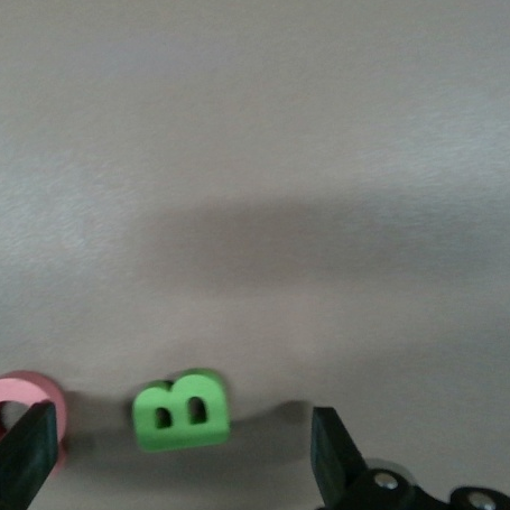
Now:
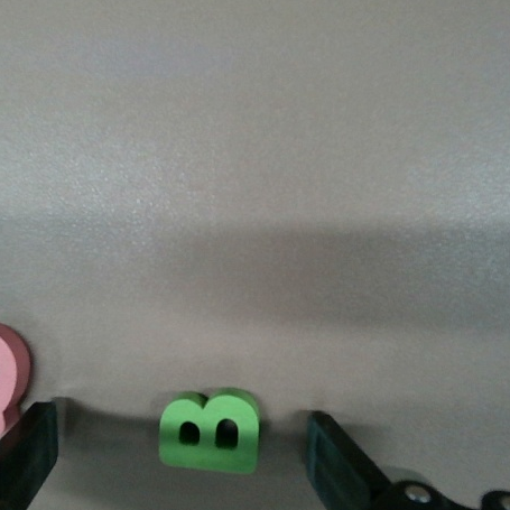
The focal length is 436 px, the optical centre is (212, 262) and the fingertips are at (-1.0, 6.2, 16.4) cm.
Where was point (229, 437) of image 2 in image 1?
[198, 412]
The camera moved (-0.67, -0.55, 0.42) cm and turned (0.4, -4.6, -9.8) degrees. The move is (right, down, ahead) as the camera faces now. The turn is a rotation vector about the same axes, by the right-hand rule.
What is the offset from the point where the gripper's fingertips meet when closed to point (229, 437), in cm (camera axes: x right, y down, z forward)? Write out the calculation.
Match in image 1: (198, 412)
Lens distortion: small
Corrected for the turn = (198, 412) rotated by (-0.4, 4.6, 9.8) degrees = (207, 414)
Shift in y = 414 - 437 = -23 px
Pixels from centre = 414 - 262 = 152 px
Depth = (focal length · move down - pixels from centre · move ahead) / shift = (436 · (-0.55) - 152 · 0.42) / (-23) = (-239.8 - 63.84) / (-23) = -303.64 / (-23) = 13.2 cm
Right of the camera = (x - centre x) · depth / focal length = (229 - 212) · 13.2 / 436 = 0.5 cm
Down from the camera = (y - centre y) · depth / focal length = (437 - 262) · 13.2 / 436 = 5.3 cm
Offset = (right, down, depth) - fingertips = (0.5, 5.3, 13.2) - (-1.0, 6.2, 16.4) = (1.5, -0.9, -3.2) cm
Would the fingertips close on that exact spot? maybe
